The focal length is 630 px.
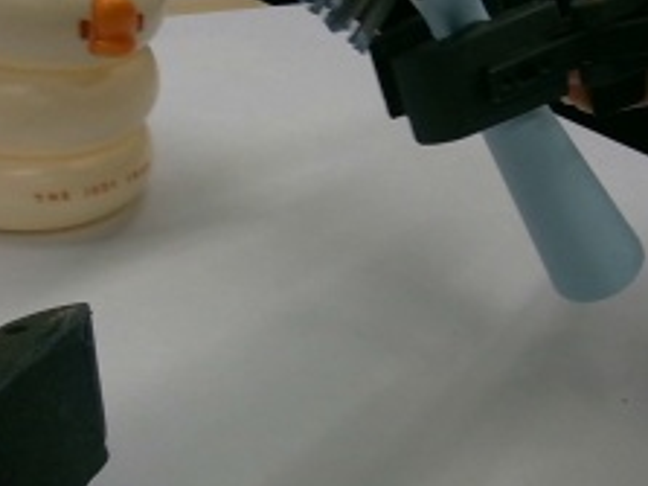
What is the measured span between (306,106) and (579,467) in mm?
288

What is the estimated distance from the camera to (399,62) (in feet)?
0.499

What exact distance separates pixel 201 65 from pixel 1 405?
399 mm

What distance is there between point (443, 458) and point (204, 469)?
7.8cm

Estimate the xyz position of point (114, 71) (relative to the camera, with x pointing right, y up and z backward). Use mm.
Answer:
(-74, 61, -231)

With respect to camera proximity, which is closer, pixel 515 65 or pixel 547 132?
pixel 515 65

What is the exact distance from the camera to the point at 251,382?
216mm

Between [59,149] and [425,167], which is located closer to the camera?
[59,149]

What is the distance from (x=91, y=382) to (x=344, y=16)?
9.6 centimetres

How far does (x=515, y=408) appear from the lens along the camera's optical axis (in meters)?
0.233

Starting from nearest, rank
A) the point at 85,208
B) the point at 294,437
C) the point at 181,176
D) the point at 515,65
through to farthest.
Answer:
1. the point at 515,65
2. the point at 294,437
3. the point at 85,208
4. the point at 181,176

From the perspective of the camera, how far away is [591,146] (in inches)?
19.26

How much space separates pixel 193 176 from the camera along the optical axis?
1.044ft

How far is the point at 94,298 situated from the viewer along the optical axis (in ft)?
0.762

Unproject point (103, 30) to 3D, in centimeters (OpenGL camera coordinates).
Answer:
(-7.2, 6.9, -21.2)

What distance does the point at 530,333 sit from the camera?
10.79 inches

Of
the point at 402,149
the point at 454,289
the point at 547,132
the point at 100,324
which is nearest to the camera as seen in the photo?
the point at 547,132

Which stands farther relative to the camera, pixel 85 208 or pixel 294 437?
pixel 85 208

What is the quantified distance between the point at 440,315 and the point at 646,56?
0.474 ft

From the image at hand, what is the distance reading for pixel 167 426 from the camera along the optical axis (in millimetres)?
193

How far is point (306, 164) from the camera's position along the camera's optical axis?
356mm

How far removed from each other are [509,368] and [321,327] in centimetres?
7.9

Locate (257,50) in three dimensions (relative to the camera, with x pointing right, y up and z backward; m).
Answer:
(-0.050, 0.145, -0.491)
